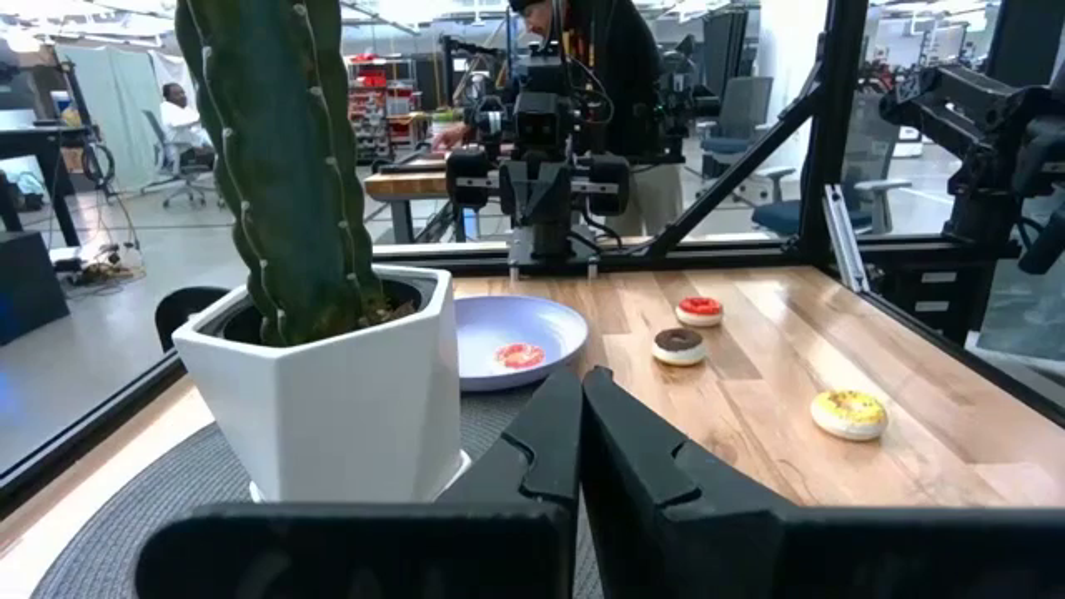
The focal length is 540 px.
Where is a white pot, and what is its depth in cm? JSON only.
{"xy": [335, 408], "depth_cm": 25.0}
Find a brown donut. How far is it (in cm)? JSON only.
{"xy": [678, 340], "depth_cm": 50.3}
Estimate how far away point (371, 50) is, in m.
3.811
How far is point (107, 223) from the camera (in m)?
3.582
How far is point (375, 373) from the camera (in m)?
0.257
